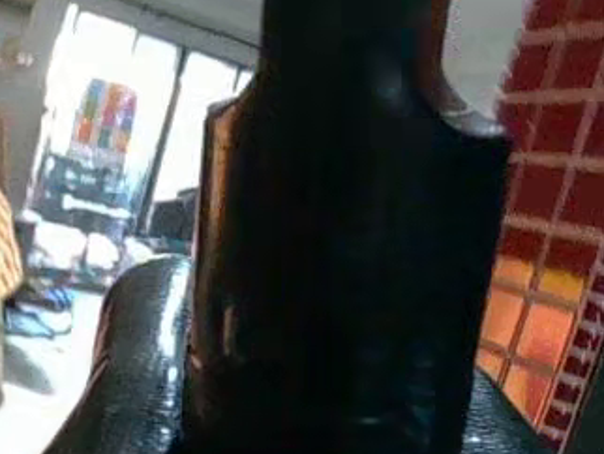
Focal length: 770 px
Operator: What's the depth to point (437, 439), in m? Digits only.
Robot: 0.058
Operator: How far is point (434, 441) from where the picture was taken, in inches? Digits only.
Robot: 2.3
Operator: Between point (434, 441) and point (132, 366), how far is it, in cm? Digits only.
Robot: 2.8
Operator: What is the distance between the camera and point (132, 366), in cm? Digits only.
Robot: 7.0
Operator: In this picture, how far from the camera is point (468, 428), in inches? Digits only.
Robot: 2.6
